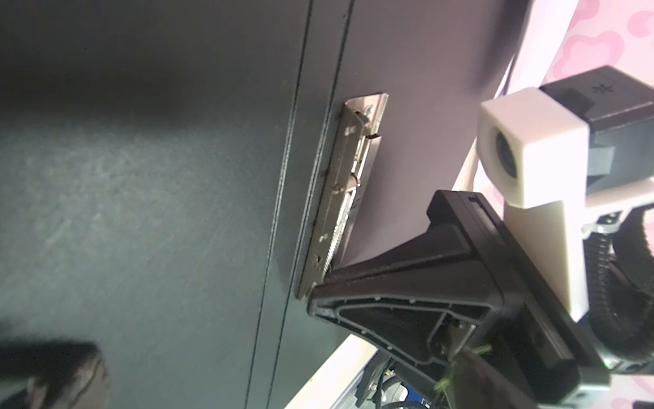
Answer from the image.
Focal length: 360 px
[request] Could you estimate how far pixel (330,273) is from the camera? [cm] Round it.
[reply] 18 centimetres.
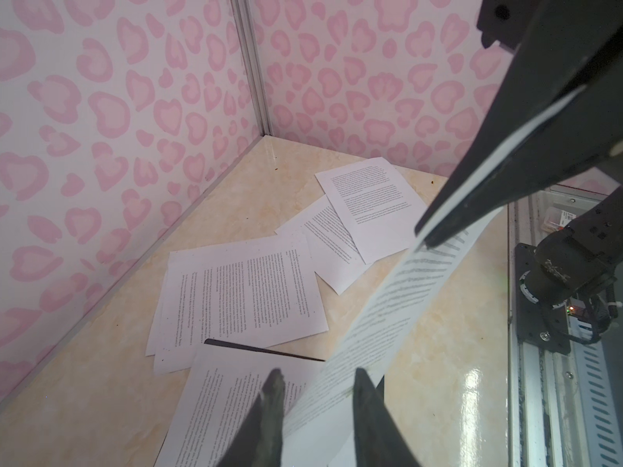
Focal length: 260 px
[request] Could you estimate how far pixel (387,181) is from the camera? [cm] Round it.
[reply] 68 centimetres.
